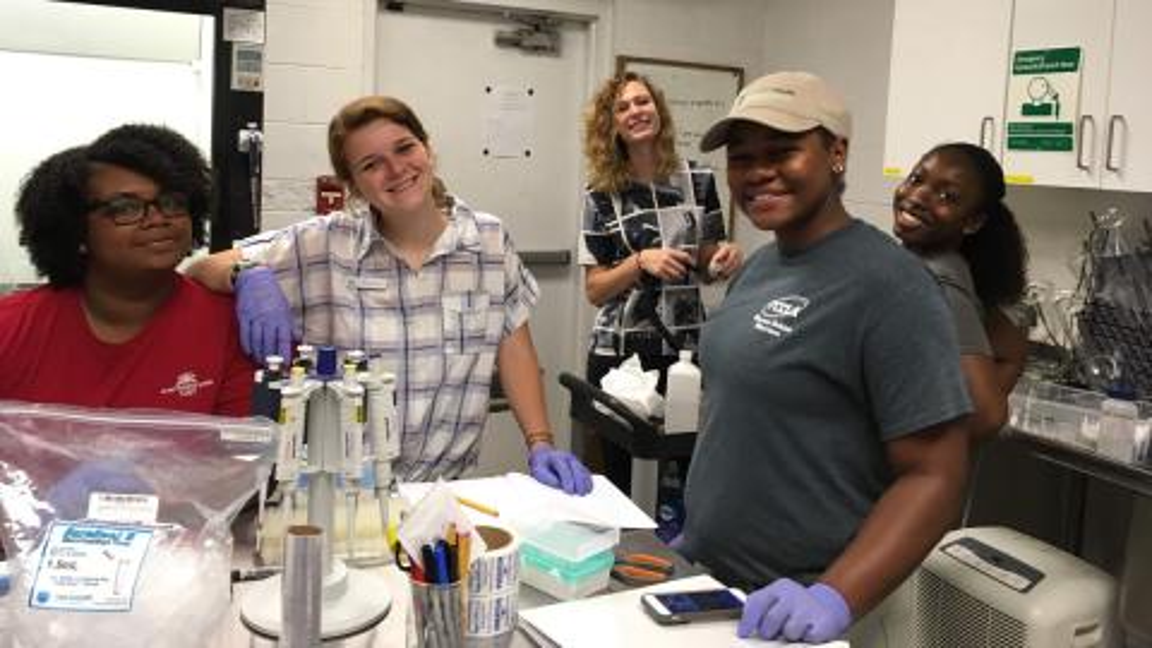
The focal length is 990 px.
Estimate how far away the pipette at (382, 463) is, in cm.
127.4
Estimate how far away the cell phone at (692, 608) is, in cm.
122.7
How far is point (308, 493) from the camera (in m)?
1.20
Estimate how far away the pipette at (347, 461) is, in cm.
121.9
